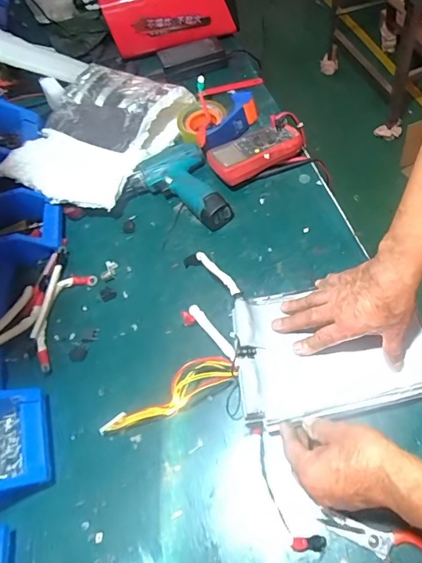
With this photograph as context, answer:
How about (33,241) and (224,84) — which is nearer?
(33,241)

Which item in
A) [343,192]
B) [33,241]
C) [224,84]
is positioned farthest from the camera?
[343,192]

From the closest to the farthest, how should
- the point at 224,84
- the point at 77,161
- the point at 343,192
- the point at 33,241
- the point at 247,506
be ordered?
the point at 247,506, the point at 33,241, the point at 77,161, the point at 224,84, the point at 343,192

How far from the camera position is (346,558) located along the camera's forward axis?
19.85 inches

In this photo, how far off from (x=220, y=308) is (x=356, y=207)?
1159mm

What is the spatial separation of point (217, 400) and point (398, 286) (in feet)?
0.99

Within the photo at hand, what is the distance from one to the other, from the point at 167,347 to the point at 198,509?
20.8cm

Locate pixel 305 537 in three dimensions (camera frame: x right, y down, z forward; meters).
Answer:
(0.114, 0.275, 0.509)

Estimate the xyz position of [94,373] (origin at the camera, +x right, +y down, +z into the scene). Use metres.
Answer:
(-0.150, 0.117, 0.672)

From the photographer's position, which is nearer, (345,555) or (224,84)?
(345,555)

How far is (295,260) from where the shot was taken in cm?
68.4

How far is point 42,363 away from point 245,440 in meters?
0.30

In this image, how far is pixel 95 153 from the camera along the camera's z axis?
0.81m

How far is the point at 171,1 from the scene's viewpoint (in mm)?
924

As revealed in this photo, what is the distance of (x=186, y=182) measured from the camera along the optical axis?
75.9 centimetres

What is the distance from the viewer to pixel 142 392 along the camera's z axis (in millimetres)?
653

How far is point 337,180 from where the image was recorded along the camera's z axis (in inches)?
65.51

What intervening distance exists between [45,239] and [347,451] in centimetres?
55.5

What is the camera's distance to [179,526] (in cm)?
56.4

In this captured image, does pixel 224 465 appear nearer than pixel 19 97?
Yes

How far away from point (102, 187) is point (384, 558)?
0.65 meters

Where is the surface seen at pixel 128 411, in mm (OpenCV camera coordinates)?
(-98, 164, 644)

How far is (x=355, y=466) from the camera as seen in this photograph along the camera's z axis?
0.41 m
